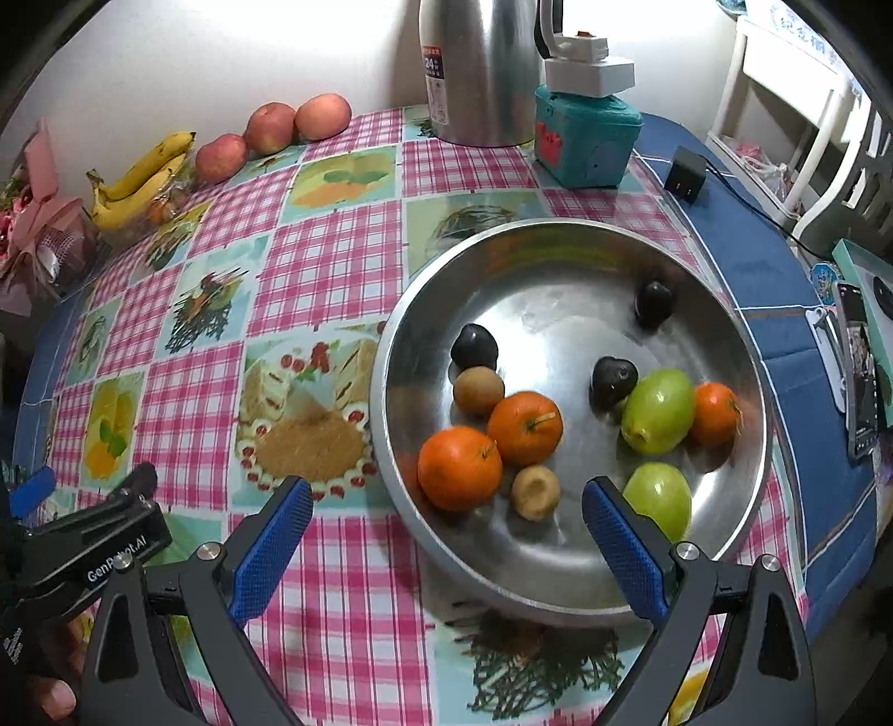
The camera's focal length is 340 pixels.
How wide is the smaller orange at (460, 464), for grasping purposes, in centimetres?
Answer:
3.7 cm.
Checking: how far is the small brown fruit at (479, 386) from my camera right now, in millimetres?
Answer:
172 mm.
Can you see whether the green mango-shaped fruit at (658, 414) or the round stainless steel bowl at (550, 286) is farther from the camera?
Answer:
The round stainless steel bowl.
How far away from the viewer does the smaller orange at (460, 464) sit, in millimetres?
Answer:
140 mm.
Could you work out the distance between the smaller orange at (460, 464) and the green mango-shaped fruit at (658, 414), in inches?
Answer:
3.9 in.
